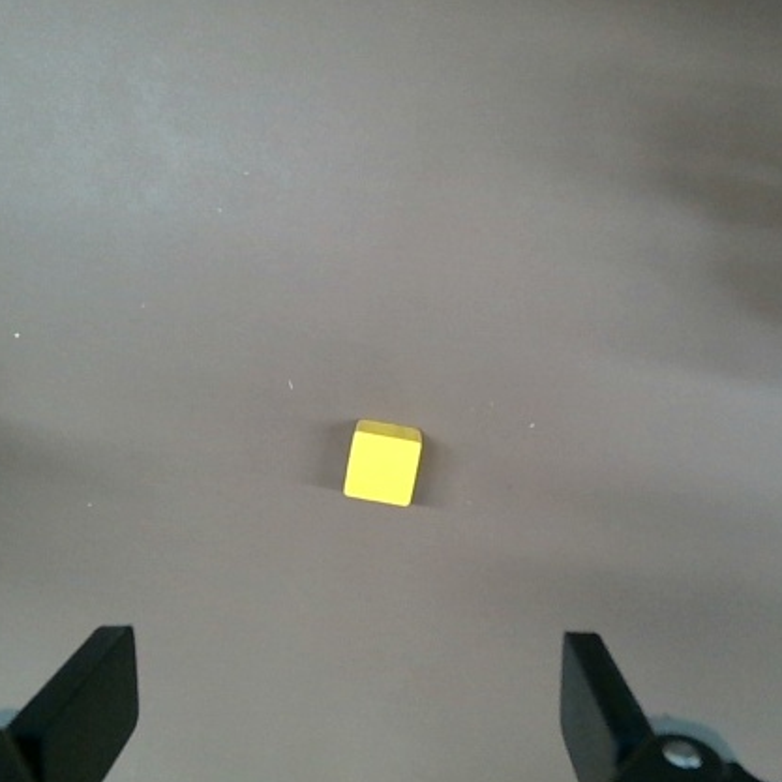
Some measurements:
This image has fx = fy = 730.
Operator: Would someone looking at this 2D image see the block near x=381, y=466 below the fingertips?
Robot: No.
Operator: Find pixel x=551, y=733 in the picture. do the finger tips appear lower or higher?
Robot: The finger tips are higher in the picture.
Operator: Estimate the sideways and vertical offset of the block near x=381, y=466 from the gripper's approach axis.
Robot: It's 0.2 centimeters left and 4.1 centimeters down.
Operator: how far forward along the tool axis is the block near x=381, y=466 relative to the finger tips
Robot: I'd say 36.3 centimeters.
